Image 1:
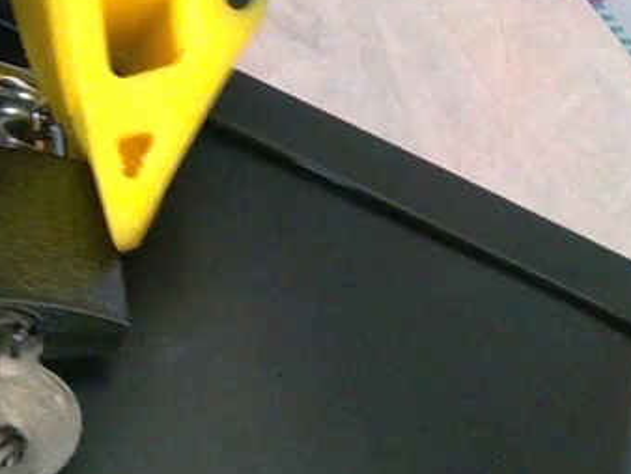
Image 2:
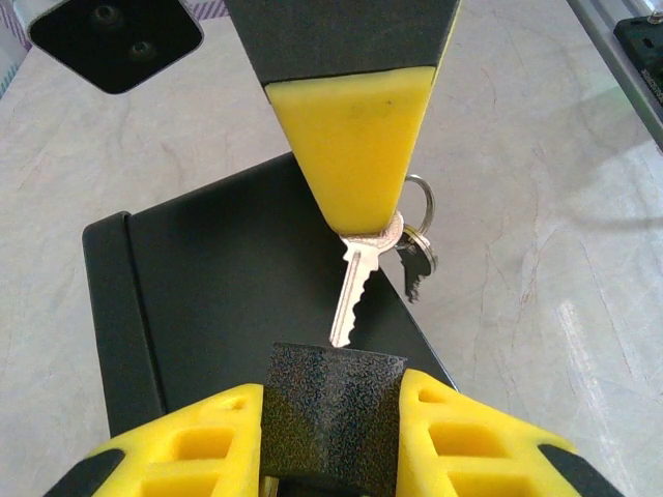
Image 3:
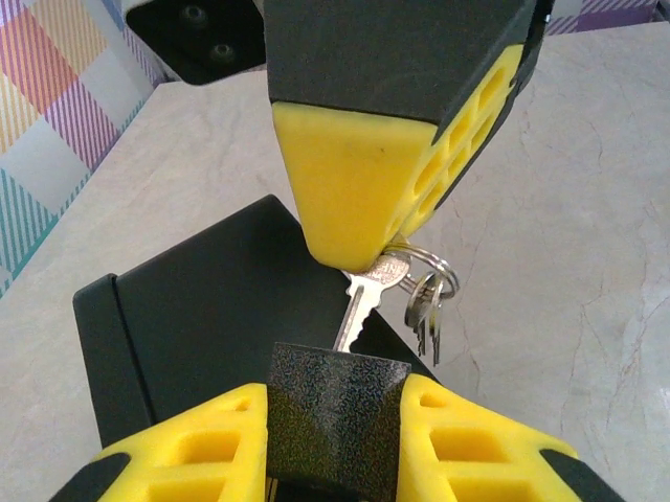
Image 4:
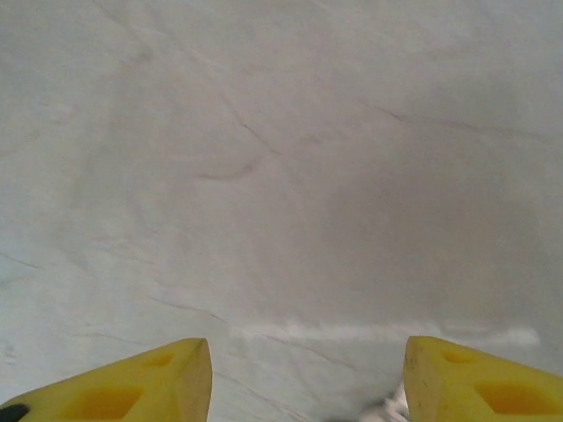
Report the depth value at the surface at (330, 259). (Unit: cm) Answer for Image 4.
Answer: 13.4
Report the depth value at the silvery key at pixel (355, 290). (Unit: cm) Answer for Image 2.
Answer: 9.8
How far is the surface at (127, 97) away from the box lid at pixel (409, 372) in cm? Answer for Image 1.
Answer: 6.3
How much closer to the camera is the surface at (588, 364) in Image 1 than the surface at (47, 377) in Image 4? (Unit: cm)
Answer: 6.7
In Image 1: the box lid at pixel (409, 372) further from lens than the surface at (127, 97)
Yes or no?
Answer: Yes.
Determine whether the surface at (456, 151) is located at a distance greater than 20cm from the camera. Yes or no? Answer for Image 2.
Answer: Yes.
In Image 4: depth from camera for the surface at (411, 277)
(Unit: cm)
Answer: 12.5
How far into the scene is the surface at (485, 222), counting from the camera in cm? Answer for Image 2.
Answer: 32.7
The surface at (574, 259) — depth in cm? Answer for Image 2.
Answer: 30.0
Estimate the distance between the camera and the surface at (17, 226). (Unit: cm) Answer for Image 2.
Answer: 39.7
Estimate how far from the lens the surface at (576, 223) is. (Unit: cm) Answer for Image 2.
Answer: 31.6
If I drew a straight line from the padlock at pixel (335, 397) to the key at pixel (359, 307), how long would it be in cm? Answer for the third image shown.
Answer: 2.4
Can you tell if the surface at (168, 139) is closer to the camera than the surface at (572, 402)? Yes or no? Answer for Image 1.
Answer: Yes.
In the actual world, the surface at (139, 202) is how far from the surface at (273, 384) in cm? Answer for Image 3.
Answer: 45.2
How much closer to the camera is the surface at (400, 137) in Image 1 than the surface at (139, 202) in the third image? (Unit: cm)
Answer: 7.3
